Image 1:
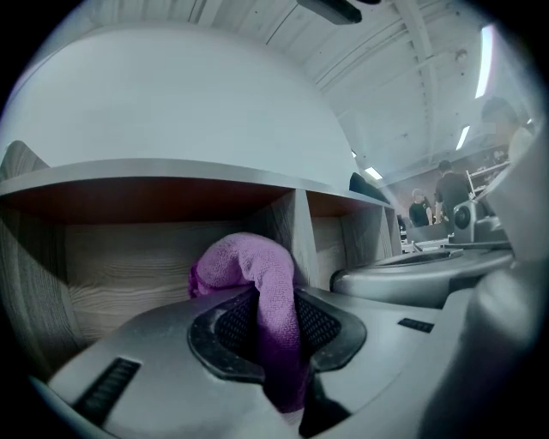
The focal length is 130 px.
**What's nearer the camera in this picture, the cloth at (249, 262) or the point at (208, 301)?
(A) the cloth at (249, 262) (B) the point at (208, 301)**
(B) the point at (208, 301)

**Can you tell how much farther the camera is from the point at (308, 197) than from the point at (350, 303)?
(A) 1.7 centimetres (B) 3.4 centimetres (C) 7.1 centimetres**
(C) 7.1 centimetres

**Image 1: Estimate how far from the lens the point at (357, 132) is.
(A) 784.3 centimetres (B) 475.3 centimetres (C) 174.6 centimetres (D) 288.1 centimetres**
(C) 174.6 centimetres

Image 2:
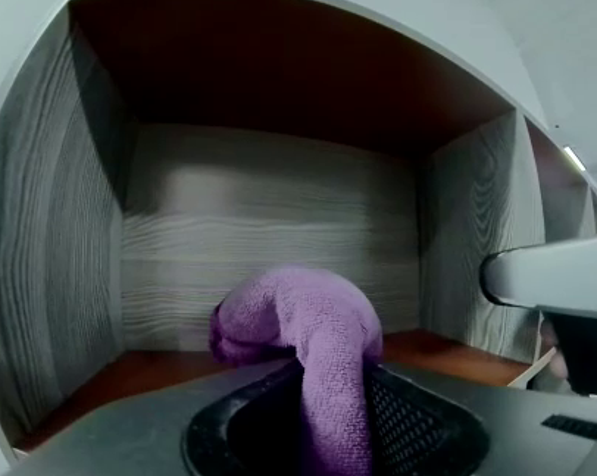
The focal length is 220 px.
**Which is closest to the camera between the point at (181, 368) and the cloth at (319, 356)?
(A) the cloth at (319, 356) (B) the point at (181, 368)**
(A) the cloth at (319, 356)

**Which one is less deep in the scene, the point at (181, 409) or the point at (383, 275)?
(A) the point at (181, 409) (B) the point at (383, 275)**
(A) the point at (181, 409)

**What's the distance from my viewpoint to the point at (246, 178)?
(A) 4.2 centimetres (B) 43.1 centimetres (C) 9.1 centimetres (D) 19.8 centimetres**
(D) 19.8 centimetres

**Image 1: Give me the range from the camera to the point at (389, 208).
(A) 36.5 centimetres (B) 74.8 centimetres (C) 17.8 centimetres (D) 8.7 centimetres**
(A) 36.5 centimetres

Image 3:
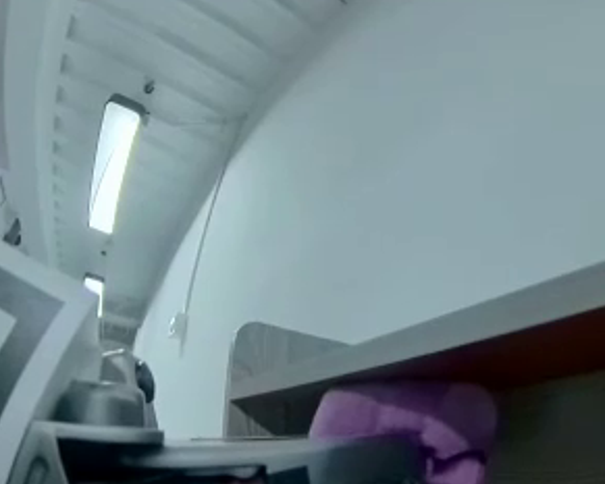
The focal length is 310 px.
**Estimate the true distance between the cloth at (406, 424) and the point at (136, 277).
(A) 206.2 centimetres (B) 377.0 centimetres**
(B) 377.0 centimetres

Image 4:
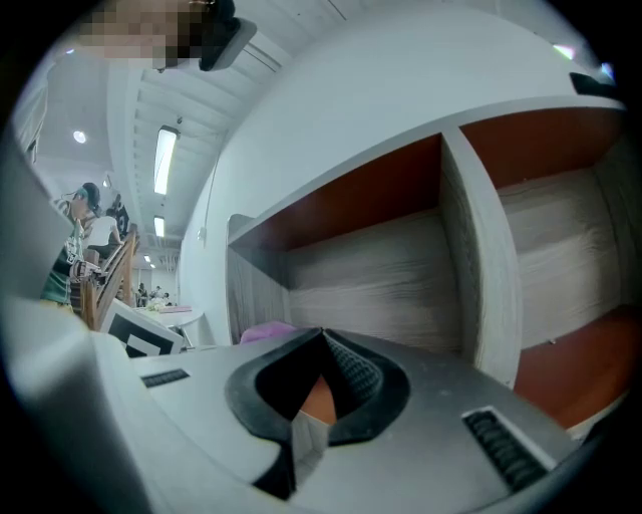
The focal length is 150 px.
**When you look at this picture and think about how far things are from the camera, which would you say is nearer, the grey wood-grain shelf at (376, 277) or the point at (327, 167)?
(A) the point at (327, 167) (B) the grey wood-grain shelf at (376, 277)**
(B) the grey wood-grain shelf at (376, 277)

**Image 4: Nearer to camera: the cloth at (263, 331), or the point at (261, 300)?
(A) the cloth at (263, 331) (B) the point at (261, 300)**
(A) the cloth at (263, 331)

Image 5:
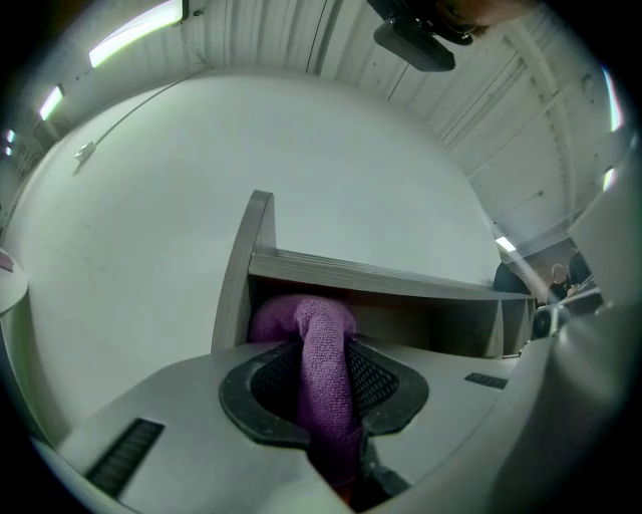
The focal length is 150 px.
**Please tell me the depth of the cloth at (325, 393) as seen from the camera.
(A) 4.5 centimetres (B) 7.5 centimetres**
(B) 7.5 centimetres

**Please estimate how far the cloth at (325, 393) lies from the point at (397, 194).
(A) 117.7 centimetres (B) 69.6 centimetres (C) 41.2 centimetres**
(C) 41.2 centimetres

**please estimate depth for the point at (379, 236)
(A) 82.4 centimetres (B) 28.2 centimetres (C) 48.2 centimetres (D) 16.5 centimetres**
(B) 28.2 centimetres

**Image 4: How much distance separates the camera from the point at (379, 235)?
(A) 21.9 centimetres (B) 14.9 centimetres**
(A) 21.9 centimetres

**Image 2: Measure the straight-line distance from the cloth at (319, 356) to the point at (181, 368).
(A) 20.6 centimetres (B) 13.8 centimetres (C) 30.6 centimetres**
(B) 13.8 centimetres

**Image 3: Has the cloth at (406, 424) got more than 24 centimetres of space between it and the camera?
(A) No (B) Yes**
(A) No

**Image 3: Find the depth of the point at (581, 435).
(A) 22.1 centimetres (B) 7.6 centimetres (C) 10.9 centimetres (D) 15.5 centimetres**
(C) 10.9 centimetres

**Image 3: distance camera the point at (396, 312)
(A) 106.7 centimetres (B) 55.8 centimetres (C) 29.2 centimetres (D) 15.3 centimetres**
(C) 29.2 centimetres

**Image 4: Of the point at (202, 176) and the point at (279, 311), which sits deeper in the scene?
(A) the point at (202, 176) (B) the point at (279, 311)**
(A) the point at (202, 176)

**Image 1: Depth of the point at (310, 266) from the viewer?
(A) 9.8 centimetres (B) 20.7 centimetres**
(A) 9.8 centimetres

